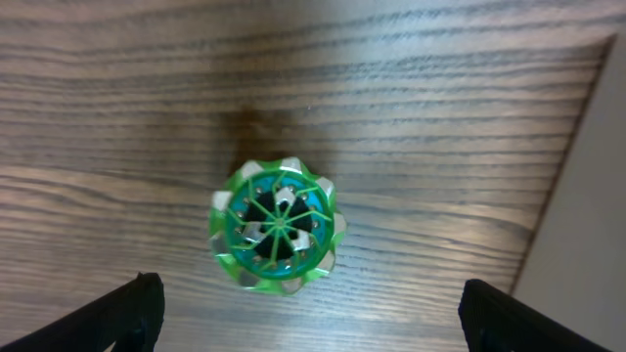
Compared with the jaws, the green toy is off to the left.
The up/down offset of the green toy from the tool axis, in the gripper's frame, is 0.2 inches up.
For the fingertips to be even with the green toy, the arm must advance 1.0 inches.
